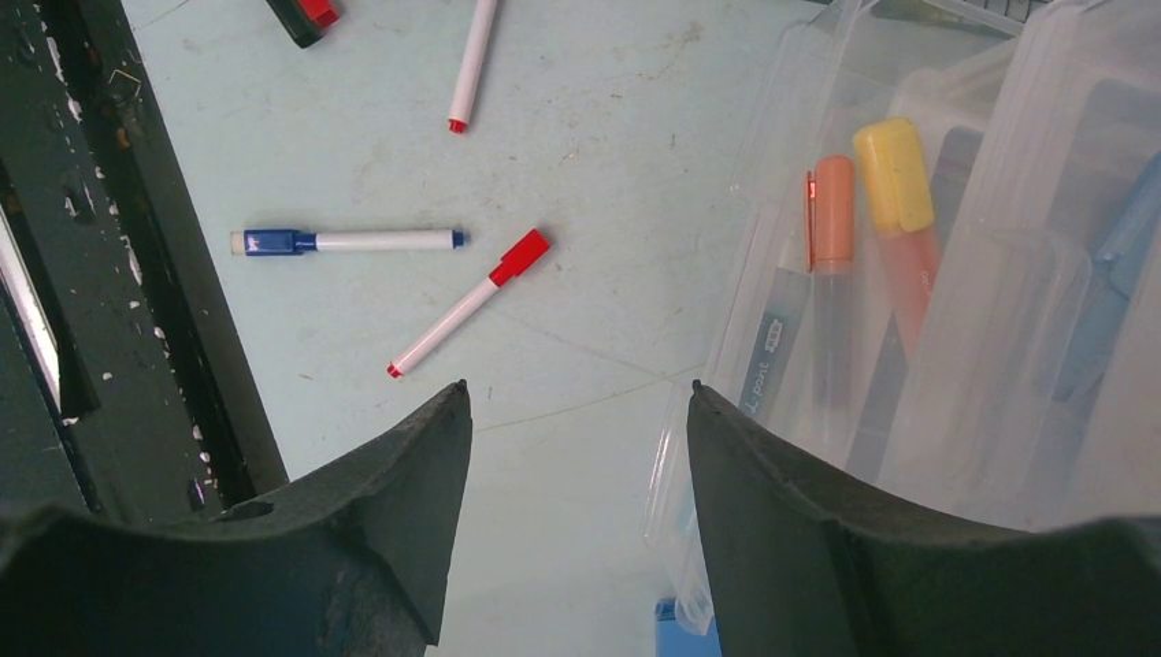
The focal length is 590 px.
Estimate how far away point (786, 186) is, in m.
0.236
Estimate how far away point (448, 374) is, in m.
0.313
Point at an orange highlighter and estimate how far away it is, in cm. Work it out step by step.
Position in the image: (889, 149)
Opposite edges: (879, 243), (934, 230)
Apparent span = √((934 − 879)² + (243 − 230)²) = 57 px
Physical span ≈ 2.2 cm
Distance = focal length × physical span ÷ apparent span = 590 × 2.2 ÷ 57 = 22.8 cm
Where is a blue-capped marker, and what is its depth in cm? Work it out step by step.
Position in the image: (263, 240)
Opposite edges: (232, 242), (466, 242)
Apparent span = 466 − 232 = 234 px
Physical span ≈ 11.2 cm
Distance = focal length × physical span ÷ apparent span = 590 × 11.2 ÷ 234 = 28.2 cm
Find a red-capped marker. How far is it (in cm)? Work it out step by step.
Position in the image: (534, 245)
Opposite edges: (391, 376), (542, 237)
Apparent span = √((542 − 391)² + (376 − 237)²) = 205 px
Physical span ≈ 10.5 cm
Distance = focal length × physical span ÷ apparent span = 590 × 10.5 ÷ 205 = 30.2 cm
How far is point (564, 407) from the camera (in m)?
0.322
